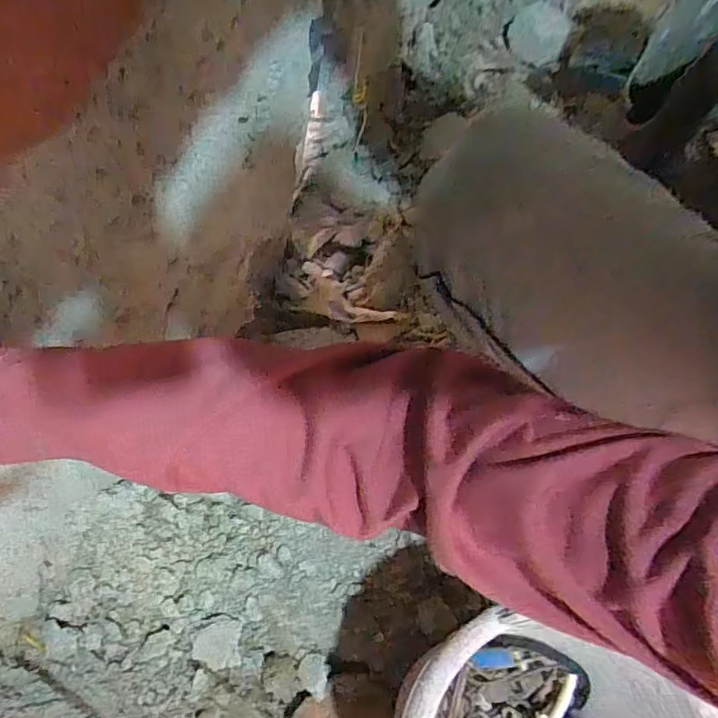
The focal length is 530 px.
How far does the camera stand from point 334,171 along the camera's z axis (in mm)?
904

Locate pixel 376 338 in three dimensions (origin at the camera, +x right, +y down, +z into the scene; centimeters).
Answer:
(1.6, -1.9, 73.4)

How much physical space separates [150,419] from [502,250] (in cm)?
27.7

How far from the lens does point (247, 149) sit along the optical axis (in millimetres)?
521

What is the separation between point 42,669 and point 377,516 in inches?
18.62

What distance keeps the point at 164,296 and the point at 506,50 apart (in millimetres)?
760

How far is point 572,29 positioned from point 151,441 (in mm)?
1019

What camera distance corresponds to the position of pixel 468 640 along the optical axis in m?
0.373

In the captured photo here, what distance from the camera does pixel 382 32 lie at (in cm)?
72.9

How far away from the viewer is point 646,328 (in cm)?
42.1

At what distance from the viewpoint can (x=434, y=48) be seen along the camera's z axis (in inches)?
38.20

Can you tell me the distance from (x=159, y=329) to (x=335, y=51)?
39.2 centimetres

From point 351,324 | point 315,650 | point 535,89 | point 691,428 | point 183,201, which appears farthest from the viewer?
point 535,89

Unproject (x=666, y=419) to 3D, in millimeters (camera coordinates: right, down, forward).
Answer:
(211, 48, 410)

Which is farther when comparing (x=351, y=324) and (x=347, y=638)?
(x=351, y=324)

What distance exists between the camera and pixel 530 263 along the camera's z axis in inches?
16.11

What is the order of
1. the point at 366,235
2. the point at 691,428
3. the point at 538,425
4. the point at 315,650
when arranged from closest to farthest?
the point at 538,425
the point at 691,428
the point at 315,650
the point at 366,235

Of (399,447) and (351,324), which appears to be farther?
(351,324)

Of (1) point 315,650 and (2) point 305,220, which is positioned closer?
(1) point 315,650

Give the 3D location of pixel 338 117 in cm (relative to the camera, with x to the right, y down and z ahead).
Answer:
(-3.7, -30.3, 75.2)

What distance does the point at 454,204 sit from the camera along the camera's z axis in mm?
408

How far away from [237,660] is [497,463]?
418 mm

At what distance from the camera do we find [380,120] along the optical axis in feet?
3.154
